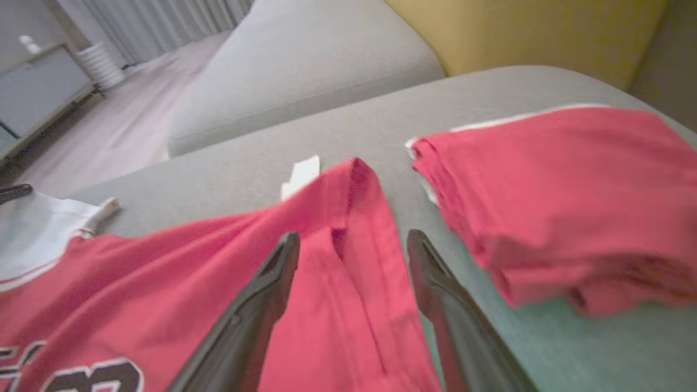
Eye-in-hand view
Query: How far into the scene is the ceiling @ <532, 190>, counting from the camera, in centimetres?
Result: can't see any ceiling
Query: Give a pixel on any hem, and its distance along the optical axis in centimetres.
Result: <348, 305>, 14.6 centimeters
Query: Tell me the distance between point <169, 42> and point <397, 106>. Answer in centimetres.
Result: 384.2
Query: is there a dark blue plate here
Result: no
